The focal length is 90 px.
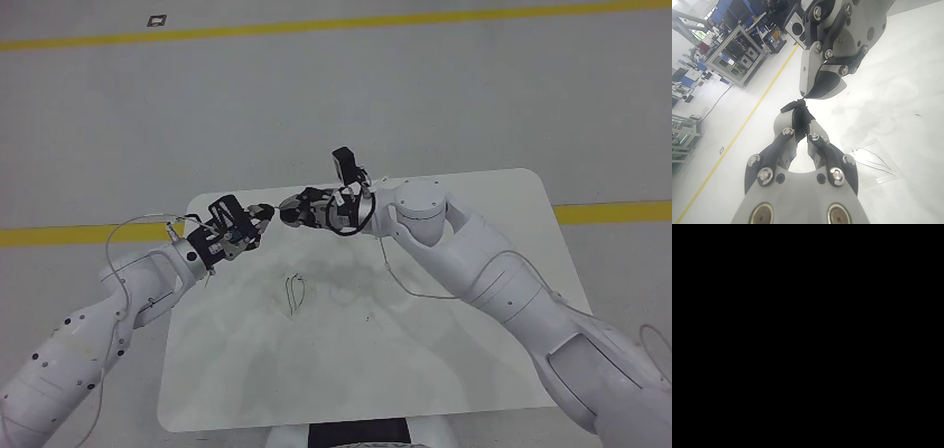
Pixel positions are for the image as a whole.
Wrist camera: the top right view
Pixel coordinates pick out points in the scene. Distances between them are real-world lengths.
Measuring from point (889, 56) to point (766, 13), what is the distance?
3.609m

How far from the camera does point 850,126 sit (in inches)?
13.62

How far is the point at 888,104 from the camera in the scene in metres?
0.318

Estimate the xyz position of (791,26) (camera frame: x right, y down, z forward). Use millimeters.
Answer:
(-20, -142, 158)

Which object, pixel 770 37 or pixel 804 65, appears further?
pixel 770 37

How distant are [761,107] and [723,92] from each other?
2.719 meters

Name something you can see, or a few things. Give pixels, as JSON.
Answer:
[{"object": "black zip tie", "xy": [803, 97]}]

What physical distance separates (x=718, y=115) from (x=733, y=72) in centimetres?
136.3

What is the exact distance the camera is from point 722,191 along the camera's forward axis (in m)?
1.429

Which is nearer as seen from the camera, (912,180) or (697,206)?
(912,180)

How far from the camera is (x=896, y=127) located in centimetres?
28.1

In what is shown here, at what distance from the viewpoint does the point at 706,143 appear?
7.911 feet

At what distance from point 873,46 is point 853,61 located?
19.76 inches

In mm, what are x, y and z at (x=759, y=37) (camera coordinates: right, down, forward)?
(-1184, -2019, 2587)

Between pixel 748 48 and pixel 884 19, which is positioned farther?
pixel 748 48

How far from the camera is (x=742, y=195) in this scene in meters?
1.226

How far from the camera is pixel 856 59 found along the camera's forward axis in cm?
10.8

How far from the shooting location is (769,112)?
1.712 metres
